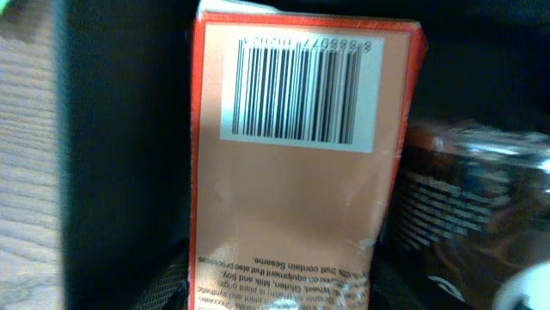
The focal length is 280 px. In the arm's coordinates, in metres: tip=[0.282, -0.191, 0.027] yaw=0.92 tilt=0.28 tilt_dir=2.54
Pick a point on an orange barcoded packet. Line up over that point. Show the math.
Orange barcoded packet: pixel (304, 77)
Where the gripper would land: (274, 254)
Offset right in the image ≈ 0.007 m
Offset up in the image ≈ 0.057 m
Image right, in the arm's axes = (cos(yaw), sin(yaw)) = (cos(0.92), sin(0.92)) = (0.606, 0.796)
Image up, in the arm's axes = (-sin(yaw), cos(yaw)) = (-0.796, 0.606)
Move = offset right * image right + offset up * image up = 0.007 * (0.606, 0.796) + 0.057 * (-0.796, 0.606) = (-0.041, 0.040) m
New position = tip + move = (0.282, -0.191) + (-0.041, 0.040) = (0.241, -0.151) m
Distance to move = sqrt((-0.041)^2 + 0.040^2) = 0.057 m
Already lined up (within 0.02 m)? 0.057 >= 0.02, so no
